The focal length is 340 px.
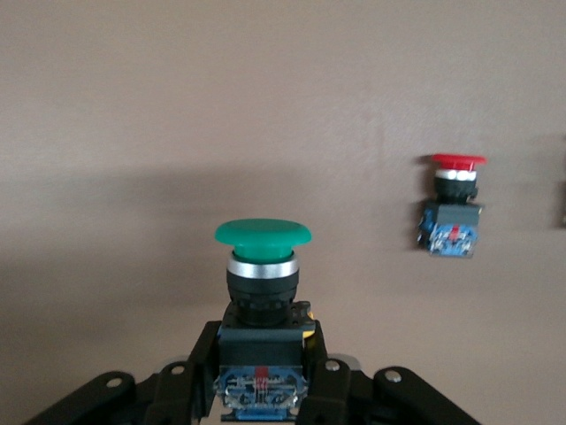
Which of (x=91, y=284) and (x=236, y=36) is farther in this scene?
(x=91, y=284)

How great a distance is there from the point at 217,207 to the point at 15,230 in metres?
0.17

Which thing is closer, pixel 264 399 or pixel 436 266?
pixel 264 399

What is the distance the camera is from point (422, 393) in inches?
3.92

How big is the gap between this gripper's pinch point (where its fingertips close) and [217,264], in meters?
0.14

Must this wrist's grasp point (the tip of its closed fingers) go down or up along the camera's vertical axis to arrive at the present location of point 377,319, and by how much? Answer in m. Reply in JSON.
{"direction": "down", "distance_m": 0.032}

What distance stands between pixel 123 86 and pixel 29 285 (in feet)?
0.62

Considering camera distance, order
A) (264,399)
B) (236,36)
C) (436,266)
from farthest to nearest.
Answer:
(436,266) > (236,36) > (264,399)

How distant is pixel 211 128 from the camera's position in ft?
0.89

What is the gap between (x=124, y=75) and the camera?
26.6 centimetres

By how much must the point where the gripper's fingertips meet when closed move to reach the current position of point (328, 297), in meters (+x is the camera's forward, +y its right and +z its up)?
(0.130, 0.048, -0.012)

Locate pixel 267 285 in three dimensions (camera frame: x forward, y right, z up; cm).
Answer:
(12.9, -0.7, -2.7)

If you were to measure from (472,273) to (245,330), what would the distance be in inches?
9.34

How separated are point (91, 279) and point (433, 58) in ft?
1.09

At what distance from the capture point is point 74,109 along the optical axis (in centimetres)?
27.0

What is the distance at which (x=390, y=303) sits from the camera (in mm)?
295

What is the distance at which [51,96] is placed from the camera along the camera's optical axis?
26.8 centimetres

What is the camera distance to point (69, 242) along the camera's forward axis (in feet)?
0.94

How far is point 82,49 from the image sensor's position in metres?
0.26

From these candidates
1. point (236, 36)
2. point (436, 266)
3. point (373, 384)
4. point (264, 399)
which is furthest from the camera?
point (436, 266)

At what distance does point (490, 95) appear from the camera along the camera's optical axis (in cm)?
26.8

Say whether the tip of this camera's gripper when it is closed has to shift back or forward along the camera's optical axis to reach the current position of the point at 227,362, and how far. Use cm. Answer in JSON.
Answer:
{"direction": "back", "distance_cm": 3.2}

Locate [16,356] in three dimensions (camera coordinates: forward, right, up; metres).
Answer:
(0.300, -0.237, -0.126)

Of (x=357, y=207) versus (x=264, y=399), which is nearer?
(x=264, y=399)

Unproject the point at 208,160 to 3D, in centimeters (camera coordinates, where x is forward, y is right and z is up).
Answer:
(27.6, -6.2, 4.3)

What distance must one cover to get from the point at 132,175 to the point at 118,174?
1.2 cm

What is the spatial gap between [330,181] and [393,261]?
0.09 m
